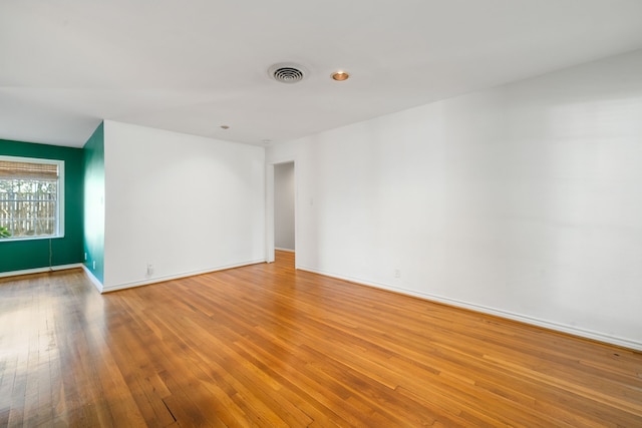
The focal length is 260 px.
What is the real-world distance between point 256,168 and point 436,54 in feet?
14.2

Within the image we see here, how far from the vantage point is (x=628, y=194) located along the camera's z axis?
230 cm

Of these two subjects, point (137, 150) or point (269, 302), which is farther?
point (137, 150)

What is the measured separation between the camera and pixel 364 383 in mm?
1872

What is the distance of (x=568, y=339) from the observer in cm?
248

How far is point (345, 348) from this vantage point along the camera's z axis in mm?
2348

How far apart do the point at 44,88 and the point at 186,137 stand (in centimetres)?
200

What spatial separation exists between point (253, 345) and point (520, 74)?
3.73 m

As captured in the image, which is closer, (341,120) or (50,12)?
(50,12)

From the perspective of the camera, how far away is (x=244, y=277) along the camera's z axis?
185 inches

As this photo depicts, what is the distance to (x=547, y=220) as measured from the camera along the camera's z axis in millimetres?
2660

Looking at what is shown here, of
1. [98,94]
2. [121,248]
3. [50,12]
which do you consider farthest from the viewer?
[121,248]

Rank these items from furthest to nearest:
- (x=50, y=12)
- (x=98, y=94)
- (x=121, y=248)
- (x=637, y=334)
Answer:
1. (x=121, y=248)
2. (x=98, y=94)
3. (x=637, y=334)
4. (x=50, y=12)

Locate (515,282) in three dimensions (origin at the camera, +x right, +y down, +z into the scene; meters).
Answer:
(2.10, 0.74, 2.84)

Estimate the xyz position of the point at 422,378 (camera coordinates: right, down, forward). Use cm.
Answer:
(75, 121, 193)

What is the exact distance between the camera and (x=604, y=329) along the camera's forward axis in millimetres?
2402

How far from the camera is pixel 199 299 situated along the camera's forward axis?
362 centimetres

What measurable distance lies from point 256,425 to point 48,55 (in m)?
3.24

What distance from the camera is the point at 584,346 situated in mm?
2363

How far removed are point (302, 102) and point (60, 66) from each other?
232 centimetres

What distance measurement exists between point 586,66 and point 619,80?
0.95 feet

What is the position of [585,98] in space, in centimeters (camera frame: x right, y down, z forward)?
(249, -109, 248)
